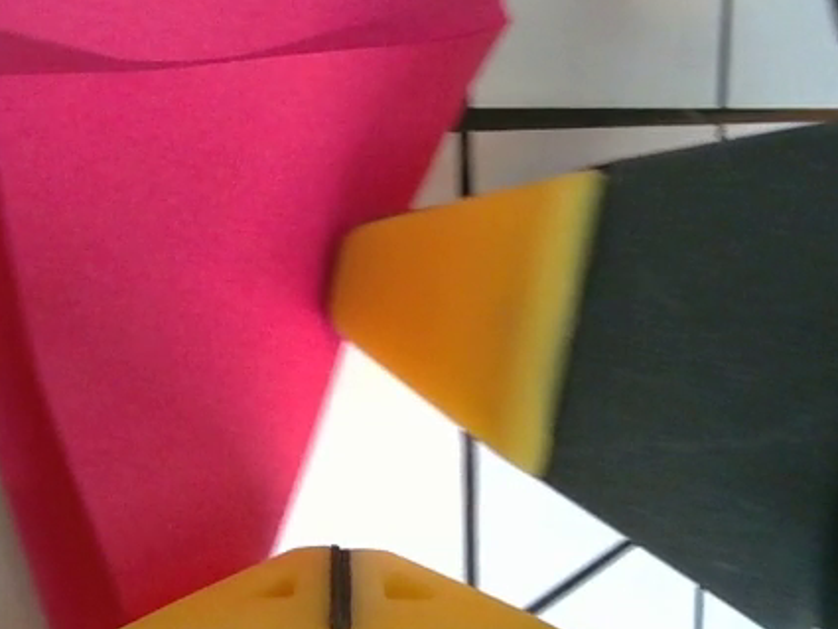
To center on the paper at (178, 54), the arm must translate left.
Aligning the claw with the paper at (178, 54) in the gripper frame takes 0.8in left and 2.3in up.
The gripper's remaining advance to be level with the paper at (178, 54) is 1.2in.
